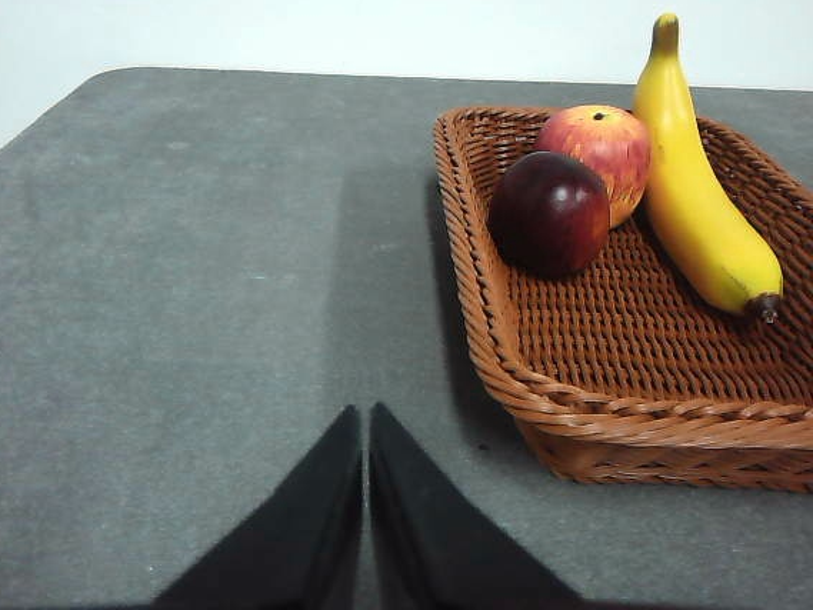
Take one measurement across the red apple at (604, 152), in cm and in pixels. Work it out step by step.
Physical size ≈ 6.8 cm
Edges: (564, 108), (642, 192)
Size in the image = √((642 − 564)² + (192 − 108)²) = 115 px
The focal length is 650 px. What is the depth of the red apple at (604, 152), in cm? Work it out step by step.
Distance = focal length × physical size / size in the image = 650 × 6.8 / 115 = 38.4 cm
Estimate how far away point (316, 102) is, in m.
0.621
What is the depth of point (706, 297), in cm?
32.9
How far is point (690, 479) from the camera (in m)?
0.248
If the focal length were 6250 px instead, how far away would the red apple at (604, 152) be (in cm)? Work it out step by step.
Distance = focal length × physical size / size in the image = 6250 × 6.8 / 115 = 369.6 cm
